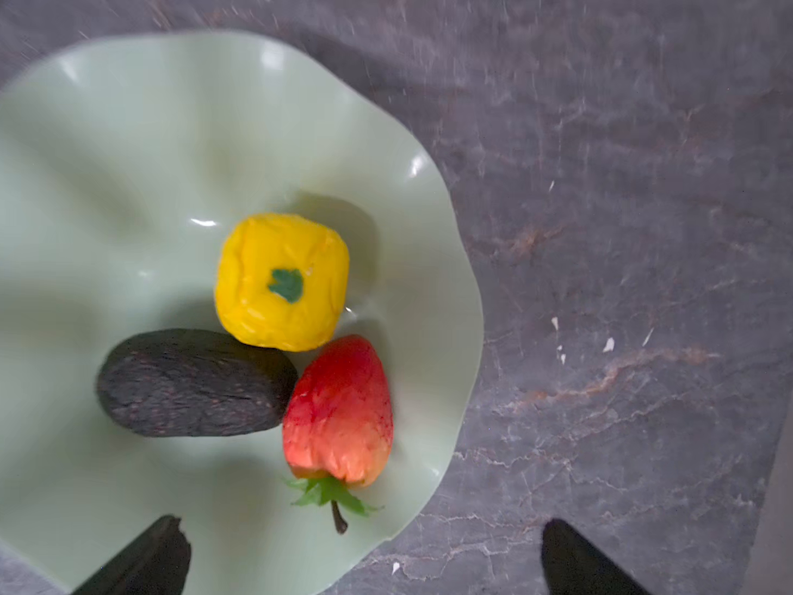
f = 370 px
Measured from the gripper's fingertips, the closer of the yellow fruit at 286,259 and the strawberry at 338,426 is the strawberry.
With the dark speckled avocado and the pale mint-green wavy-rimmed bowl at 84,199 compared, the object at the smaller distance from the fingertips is the dark speckled avocado.
